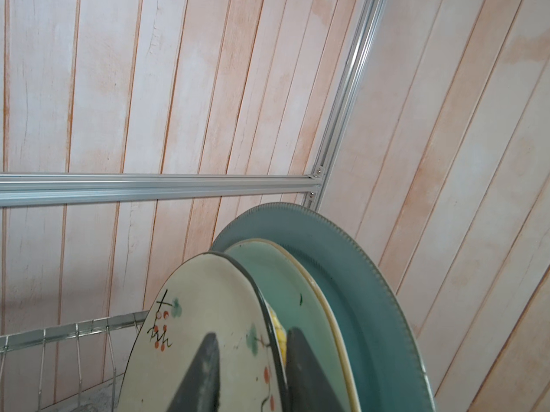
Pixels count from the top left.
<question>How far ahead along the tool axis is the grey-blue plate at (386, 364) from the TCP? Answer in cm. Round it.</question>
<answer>approx. 2 centimetres</answer>
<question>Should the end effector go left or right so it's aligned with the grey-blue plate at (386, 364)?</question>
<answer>right</answer>
